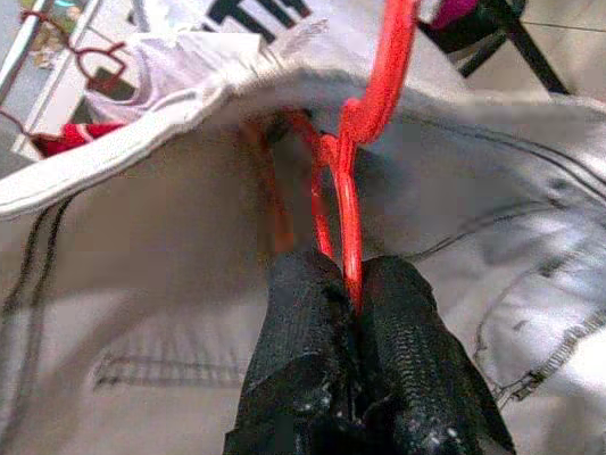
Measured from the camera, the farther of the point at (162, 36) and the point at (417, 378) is the point at (162, 36).
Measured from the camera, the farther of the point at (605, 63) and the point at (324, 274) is the point at (605, 63).
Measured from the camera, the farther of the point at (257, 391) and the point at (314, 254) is the point at (314, 254).
